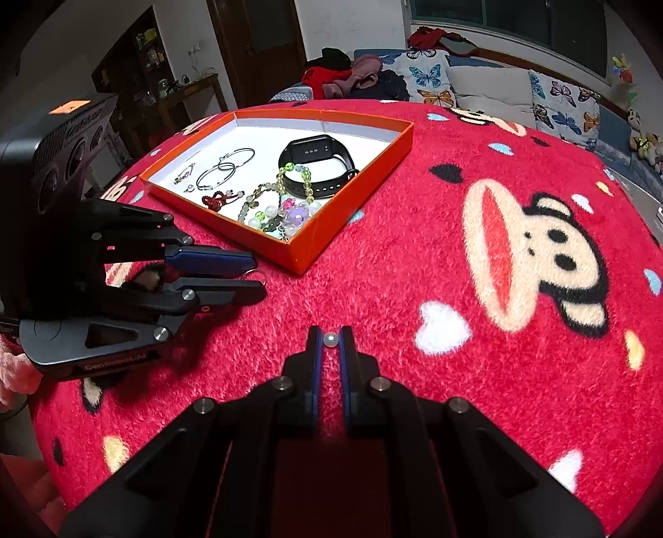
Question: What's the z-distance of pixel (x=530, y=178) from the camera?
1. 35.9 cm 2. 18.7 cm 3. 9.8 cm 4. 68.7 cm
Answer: 2

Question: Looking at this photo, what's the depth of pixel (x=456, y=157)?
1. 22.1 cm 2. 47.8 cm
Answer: 1

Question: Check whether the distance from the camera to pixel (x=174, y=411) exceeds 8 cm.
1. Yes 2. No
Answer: 1

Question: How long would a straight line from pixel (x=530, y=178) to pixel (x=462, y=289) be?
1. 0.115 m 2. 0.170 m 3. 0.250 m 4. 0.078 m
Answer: 2

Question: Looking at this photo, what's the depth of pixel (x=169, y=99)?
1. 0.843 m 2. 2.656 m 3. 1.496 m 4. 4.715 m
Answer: 3

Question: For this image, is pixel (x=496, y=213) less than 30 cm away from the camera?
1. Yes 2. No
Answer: 1

